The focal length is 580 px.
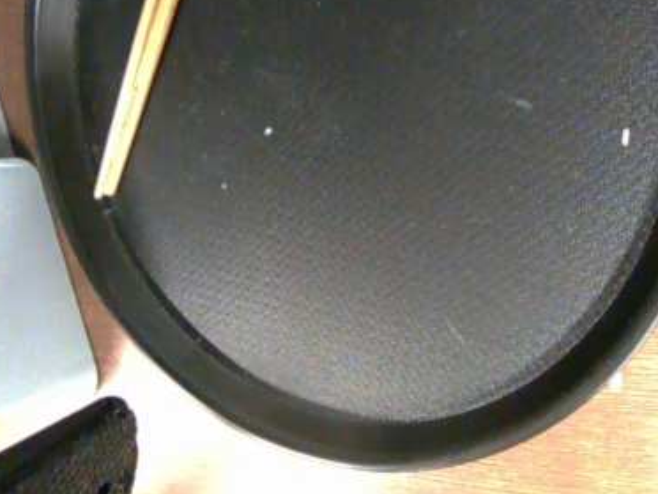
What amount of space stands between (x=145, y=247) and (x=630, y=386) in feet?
0.936

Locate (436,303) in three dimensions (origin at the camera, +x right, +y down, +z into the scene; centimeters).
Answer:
(5.3, 2.7, 27.8)

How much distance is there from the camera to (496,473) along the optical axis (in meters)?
0.288

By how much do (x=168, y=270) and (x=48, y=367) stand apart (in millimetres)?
113

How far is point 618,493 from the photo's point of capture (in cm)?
25.7

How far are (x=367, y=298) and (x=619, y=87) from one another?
0.156 m

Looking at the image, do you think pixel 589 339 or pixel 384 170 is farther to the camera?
pixel 384 170

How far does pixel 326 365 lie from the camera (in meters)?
0.323

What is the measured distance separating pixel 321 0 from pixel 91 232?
212mm

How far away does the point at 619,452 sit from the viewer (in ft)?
0.825

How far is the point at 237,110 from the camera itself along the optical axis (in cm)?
30.9

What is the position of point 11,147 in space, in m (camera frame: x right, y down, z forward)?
(-0.210, -0.067, 0.407)

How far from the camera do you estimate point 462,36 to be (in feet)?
0.780

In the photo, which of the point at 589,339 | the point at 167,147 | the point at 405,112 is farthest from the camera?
the point at 167,147

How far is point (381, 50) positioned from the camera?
259 millimetres

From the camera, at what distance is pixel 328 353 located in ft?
1.051

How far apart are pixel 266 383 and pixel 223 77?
0.176m

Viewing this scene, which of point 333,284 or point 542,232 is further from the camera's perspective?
point 333,284

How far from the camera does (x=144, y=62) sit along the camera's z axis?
0.329 m

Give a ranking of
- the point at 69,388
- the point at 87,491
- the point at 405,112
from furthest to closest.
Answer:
the point at 69,388 → the point at 405,112 → the point at 87,491

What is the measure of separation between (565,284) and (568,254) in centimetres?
1.4

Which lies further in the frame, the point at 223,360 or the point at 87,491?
the point at 223,360

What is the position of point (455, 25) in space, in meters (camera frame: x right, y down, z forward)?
(0.055, -0.095, 0.238)
